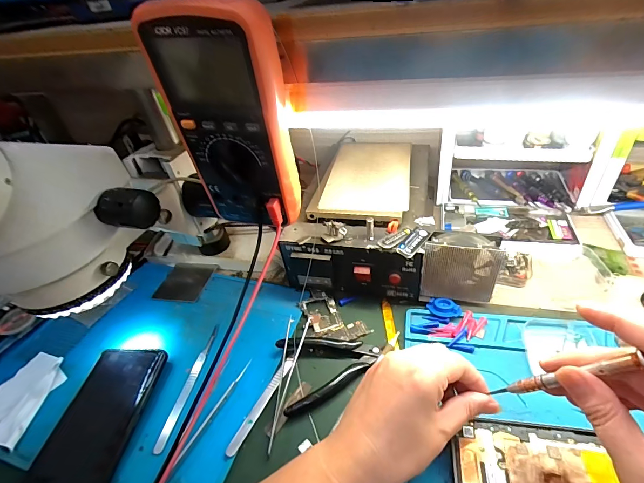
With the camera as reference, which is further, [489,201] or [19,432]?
[489,201]

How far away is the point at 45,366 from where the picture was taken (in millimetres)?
380

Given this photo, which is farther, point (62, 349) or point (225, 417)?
point (62, 349)

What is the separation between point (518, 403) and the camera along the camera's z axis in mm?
290

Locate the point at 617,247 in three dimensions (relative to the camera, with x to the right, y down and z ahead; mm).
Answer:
(395, 8, 415)

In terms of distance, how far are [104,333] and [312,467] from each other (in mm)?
330

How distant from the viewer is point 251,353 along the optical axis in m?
0.369

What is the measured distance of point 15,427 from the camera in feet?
1.130

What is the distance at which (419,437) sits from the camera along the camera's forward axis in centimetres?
22.2

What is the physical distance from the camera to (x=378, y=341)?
359 mm

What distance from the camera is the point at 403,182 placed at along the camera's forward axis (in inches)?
15.94

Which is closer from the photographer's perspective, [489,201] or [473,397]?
[473,397]

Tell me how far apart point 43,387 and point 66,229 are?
22.0 centimetres

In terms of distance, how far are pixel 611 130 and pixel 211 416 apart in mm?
575

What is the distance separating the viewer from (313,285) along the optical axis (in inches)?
16.08

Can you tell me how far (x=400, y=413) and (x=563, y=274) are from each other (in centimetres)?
30.5

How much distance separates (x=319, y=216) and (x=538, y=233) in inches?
12.31

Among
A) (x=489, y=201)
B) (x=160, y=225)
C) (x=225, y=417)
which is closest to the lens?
(x=225, y=417)

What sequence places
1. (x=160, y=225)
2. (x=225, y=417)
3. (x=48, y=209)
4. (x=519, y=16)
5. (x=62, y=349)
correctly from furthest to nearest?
(x=62, y=349)
(x=160, y=225)
(x=225, y=417)
(x=48, y=209)
(x=519, y=16)

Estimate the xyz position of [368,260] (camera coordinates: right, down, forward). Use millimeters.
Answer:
(53, 21, 362)

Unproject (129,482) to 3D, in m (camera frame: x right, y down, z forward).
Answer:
(-0.163, 0.207, 0.299)

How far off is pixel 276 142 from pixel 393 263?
0.585 feet

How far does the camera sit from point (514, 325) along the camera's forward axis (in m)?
0.345
